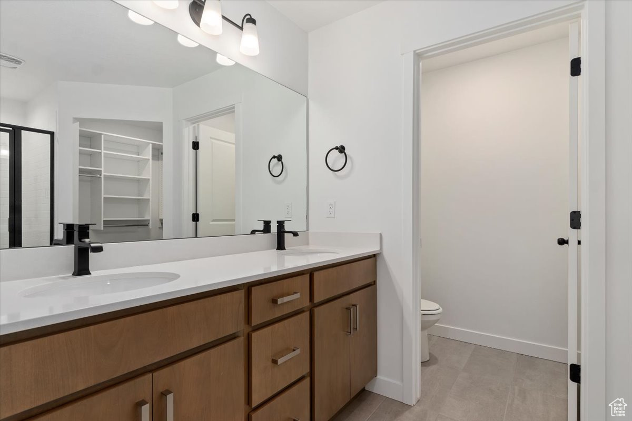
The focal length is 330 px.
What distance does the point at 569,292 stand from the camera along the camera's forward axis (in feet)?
5.15

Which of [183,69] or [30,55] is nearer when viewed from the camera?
[30,55]

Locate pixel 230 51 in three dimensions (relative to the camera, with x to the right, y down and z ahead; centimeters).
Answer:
(-48, -89, 184)

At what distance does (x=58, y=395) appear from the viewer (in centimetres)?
72

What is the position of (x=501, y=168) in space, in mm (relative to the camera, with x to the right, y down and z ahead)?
(1540, -347, 2729)

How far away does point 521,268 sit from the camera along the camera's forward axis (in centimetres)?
263

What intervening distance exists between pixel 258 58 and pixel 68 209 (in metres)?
1.35

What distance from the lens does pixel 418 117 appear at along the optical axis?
1.95 meters

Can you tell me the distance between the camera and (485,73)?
2.81m

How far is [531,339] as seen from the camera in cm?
256

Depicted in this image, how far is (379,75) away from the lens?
206cm

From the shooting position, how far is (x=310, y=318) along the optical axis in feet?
4.86

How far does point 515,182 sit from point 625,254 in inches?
53.3

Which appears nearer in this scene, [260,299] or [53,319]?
[53,319]

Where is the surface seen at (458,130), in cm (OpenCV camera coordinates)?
(128, -72, 294)

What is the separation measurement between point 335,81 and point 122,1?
1.30 m

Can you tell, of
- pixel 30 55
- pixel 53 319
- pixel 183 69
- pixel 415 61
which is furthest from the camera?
pixel 415 61

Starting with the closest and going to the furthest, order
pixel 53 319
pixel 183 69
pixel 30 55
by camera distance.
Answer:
pixel 53 319 < pixel 30 55 < pixel 183 69

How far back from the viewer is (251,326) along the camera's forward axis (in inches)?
46.8

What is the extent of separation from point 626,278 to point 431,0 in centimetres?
170

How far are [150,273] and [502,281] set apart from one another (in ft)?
8.64

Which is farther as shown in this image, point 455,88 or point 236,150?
point 455,88

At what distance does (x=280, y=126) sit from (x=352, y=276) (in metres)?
1.12
